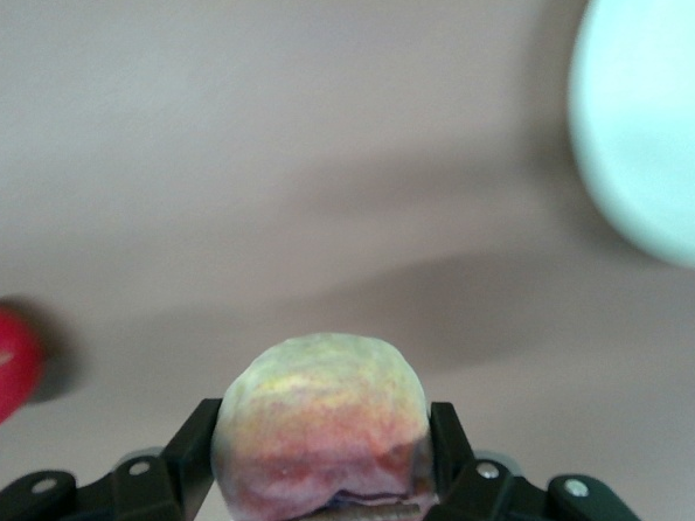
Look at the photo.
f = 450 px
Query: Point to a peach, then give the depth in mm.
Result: (x=324, y=422), 118 millimeters
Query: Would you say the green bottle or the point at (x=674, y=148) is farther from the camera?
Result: Green bottle not found
